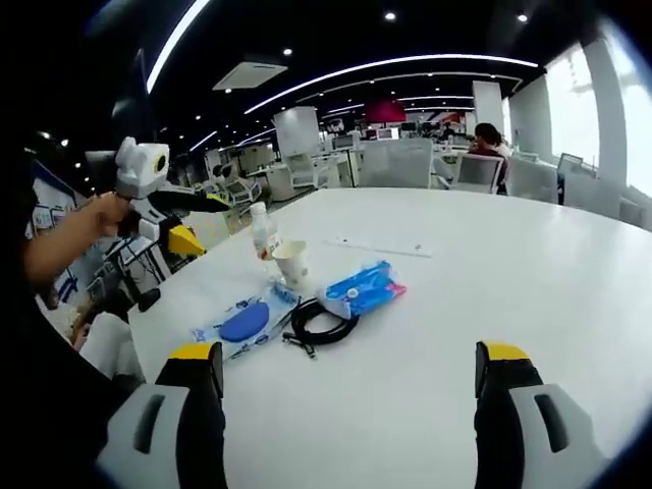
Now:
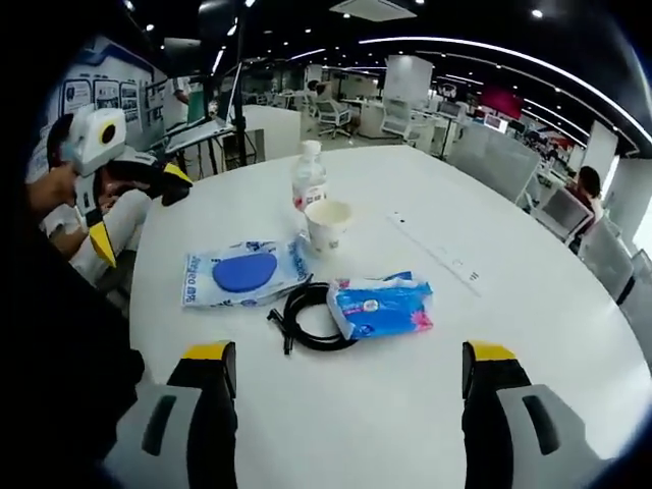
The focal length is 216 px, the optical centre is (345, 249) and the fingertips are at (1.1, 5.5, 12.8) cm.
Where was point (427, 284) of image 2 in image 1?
[383, 261]
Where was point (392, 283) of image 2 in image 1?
[360, 270]
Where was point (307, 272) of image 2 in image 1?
[295, 298]
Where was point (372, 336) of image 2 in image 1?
[366, 308]
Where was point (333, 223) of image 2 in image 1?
[299, 253]
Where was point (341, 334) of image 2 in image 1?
[344, 319]
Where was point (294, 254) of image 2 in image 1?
[278, 292]
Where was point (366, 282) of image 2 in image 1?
[341, 278]
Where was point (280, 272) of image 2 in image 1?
[274, 309]
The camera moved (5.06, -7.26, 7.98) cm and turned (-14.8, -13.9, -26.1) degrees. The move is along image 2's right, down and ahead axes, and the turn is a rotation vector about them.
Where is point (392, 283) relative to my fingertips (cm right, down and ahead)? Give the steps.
Same point in image 1: (360, 270)
Lens distortion: small
Corrected for the turn = (360, 270) rotated by (14.8, 13.9, 26.1) degrees = (415, 232)
Parallax in y = 232 - 283 = -51 px
Pixels from centre = 232 - 249 = -17 px
Depth = (focal length * move down - pixels from centre * move ahead) / parallax = (216 * (-7.26) - (-17) * 7.98) / (-51) = (-1568.16 - (-135.66)) / (-51) = -1432.5 / (-51) = 28.1 cm
Right of the camera ≈ 6.2 cm
Down from the camera ≈ 4.6 cm
Offset = (right, down, depth) - fingertips = (6.2, 4.6, 28.1) - (1.1, 5.5, 12.8) = (5.1, -0.9, 15.3) cm
Would the fingertips close on that exact spot? no
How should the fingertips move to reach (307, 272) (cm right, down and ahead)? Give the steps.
Same point in image 1: (295, 298)
Lens distortion: small
Corrected for the turn = (295, 298) rotated by (14.8, 13.9, 26.1) degrees = (344, 228)
Parallax in y = 228 - 272 = -44 px
Pixels from centre = 228 - 249 = -21 px
Depth = (focal length * move down - pixels from centre * move ahead) / parallax = (216 * (-7.26) - (-21) * 7.98) / (-44) = (-1568.16 - (-167.58)) / (-44) = -1400.58 / (-44) = 31.8 cm
Right of the camera ≈ -5.8 cm
Down from the camera ≈ 3.5 cm
Offset = (right, down, depth) - fingertips = (-5.8, 3.5, 31.8) - (1.1, 5.5, 12.8) = (-6.9, -2.0, 19.0) cm
Would the fingertips close on that exact spot? no
